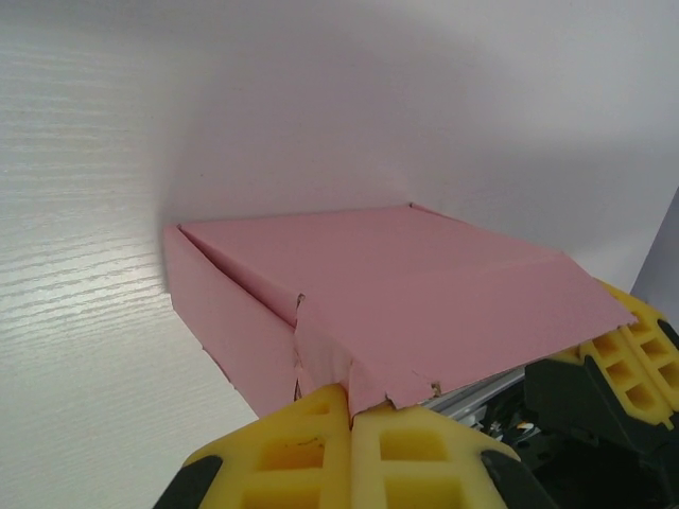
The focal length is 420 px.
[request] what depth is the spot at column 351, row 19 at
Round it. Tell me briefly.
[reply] I'd say 19 centimetres.
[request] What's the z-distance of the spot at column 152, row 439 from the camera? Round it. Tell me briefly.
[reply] 22 centimetres, roughly.
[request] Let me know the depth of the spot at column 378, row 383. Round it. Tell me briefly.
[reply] Estimated at 8 centimetres.
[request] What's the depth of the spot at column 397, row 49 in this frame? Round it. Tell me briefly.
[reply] Somewhere near 21 centimetres.
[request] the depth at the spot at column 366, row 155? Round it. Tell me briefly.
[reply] The depth is 22 centimetres.
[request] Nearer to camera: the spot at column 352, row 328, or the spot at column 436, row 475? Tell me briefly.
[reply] The spot at column 436, row 475 is closer to the camera.
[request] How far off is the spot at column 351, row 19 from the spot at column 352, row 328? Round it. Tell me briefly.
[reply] Around 15 centimetres, point to point.
